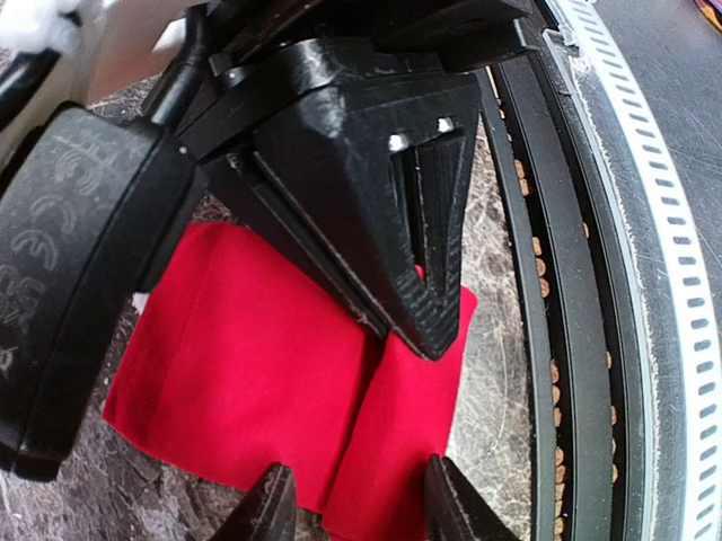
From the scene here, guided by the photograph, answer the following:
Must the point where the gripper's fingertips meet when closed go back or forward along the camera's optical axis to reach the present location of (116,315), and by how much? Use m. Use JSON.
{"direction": "back", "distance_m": 0.050}

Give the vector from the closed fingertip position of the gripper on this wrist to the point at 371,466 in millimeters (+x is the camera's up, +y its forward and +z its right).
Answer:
(1, 3, 3)

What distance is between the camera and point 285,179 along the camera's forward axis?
2.86 inches

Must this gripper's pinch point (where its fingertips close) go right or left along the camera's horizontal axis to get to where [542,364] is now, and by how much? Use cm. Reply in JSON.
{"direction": "right", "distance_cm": 6.8}

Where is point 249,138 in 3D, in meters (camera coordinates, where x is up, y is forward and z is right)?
(0.028, 0.075, -0.021)

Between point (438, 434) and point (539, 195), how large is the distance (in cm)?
10.8

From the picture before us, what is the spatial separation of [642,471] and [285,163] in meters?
0.18

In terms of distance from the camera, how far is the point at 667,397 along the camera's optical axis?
0.12 metres

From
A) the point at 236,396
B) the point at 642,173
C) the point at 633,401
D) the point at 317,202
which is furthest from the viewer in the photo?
the point at 642,173

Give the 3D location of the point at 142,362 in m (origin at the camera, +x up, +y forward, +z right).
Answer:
(-0.028, 0.105, -0.064)

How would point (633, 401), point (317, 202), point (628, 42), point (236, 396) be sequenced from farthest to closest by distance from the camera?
point (628, 42), point (633, 401), point (236, 396), point (317, 202)

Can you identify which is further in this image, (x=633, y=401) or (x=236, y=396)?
(x=633, y=401)

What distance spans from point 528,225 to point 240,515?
139mm

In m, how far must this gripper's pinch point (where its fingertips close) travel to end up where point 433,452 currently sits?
0.02

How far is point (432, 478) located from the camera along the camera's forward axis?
83 millimetres

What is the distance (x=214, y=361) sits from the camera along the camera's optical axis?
10.7cm

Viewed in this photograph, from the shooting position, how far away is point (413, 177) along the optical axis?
0.11 m

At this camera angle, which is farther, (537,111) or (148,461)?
(537,111)

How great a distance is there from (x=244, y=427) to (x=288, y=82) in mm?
90

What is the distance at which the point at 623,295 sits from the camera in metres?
0.14

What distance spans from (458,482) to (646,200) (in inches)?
6.63

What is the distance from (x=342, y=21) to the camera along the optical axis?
0.07 m

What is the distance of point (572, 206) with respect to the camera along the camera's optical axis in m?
0.15

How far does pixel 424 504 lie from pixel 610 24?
1.052 feet

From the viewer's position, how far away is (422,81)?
7.8 cm

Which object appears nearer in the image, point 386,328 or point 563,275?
point 386,328

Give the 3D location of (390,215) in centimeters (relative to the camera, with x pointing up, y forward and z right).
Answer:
(1.1, 7.7, 0.8)
